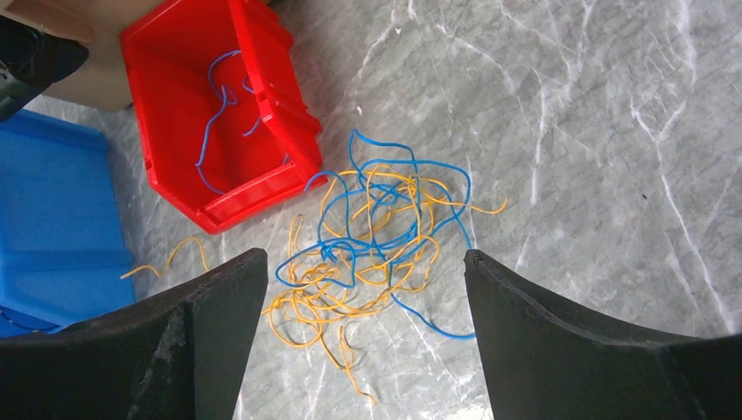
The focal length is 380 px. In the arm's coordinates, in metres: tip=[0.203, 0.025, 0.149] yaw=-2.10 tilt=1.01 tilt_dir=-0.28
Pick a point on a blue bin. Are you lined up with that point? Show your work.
Blue bin: pixel (66, 257)
Where the gripper would land, going straight down: (443, 250)
Offset right in the image ≈ -0.327 m
Offset up in the image ≈ -0.007 m
Image right, in the arm's axes = (cos(yaw), sin(yaw)) = (cos(-2.10), sin(-2.10)) = (-0.505, -0.863)
Image up, in the arm's axes = (-sin(yaw), cos(yaw)) = (0.863, -0.505)
Move = offset right · image right + offset up · image up = -0.327 · (-0.505, -0.863) + (-0.007) · (0.863, -0.505) = (0.159, 0.286) m
Target = tip + move = (0.203, 0.025) + (0.159, 0.286) = (0.362, 0.311) m
Distance to move = √(0.159² + 0.286²) = 0.327 m
Lined up (within 0.02 m)? 0.327 ≥ 0.02, so no
